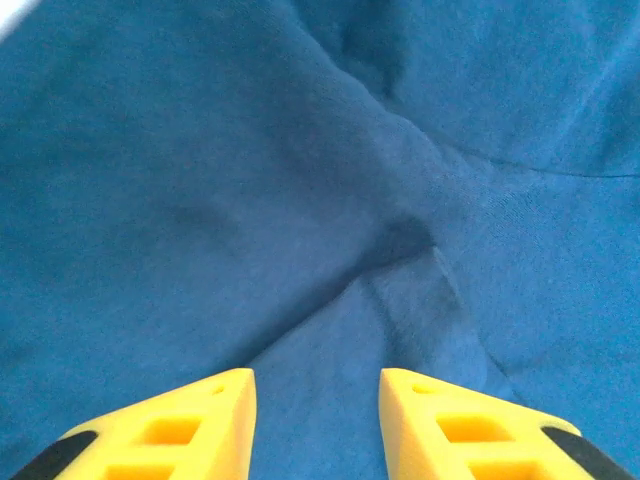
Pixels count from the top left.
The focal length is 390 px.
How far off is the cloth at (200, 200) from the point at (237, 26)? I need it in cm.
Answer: 5 cm.
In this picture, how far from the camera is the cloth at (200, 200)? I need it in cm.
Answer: 13 cm.
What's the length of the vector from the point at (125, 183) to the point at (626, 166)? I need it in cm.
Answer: 20 cm.
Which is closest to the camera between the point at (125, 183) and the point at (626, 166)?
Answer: The point at (125, 183).
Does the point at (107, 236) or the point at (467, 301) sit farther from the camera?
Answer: The point at (467, 301).
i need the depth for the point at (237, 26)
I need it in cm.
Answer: 12 cm.
